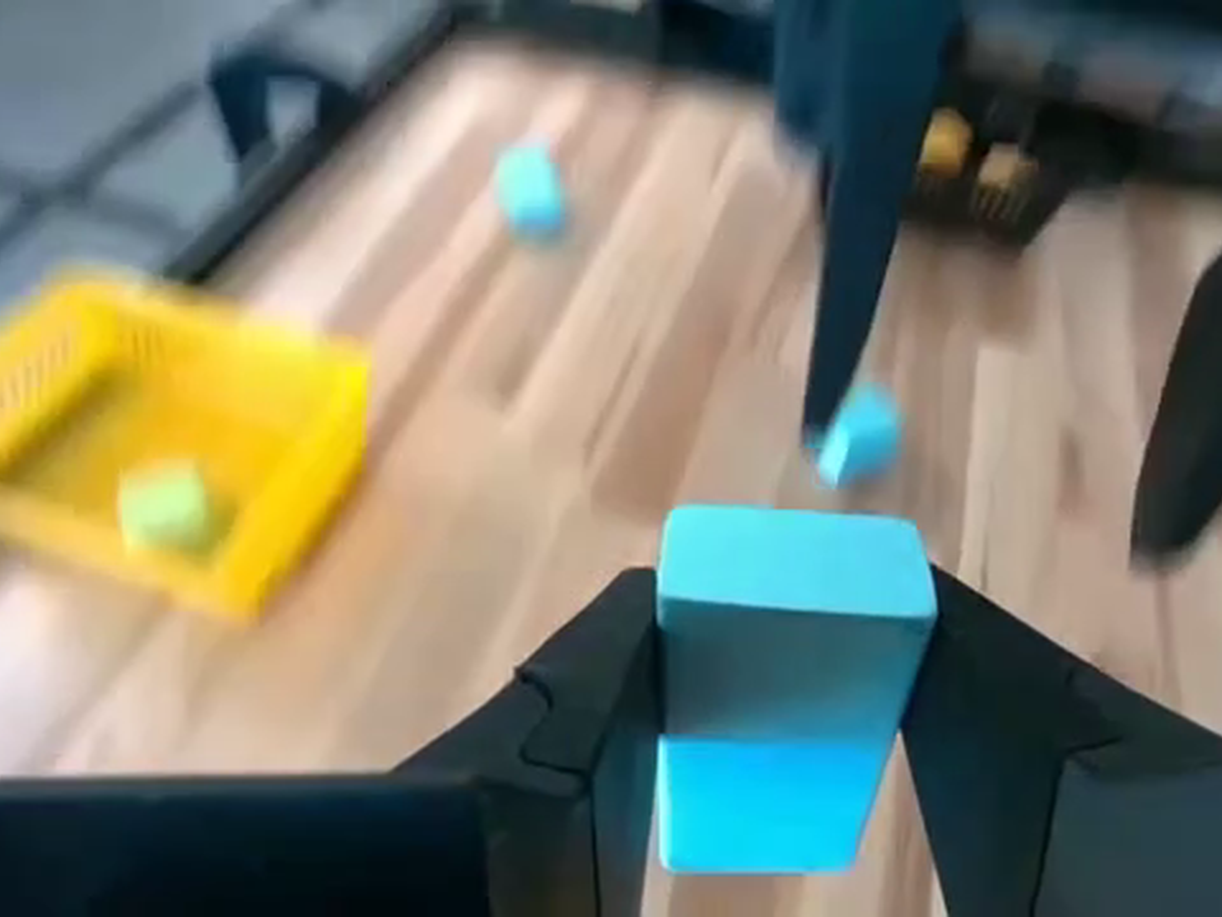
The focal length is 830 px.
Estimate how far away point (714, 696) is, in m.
0.093
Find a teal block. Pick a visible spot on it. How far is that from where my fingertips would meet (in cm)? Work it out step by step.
Where the fingertips would meet: at (774, 611), depth ≈ 11.0 cm
Teal block: at (525, 169), depth ≈ 51.6 cm
Ahead = object depth - fingertip depth = 51.6 - 11.0 = 40.6 cm
Right of the fingertips ≈ -11.8 cm
Down from the fingertips ≈ -20.5 cm
Distance = √(ahead² + right² + down²) = √(40.6² + (-11.8)² + (-20.5)²) = 47.0 cm
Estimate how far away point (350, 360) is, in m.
0.346
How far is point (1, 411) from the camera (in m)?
0.342
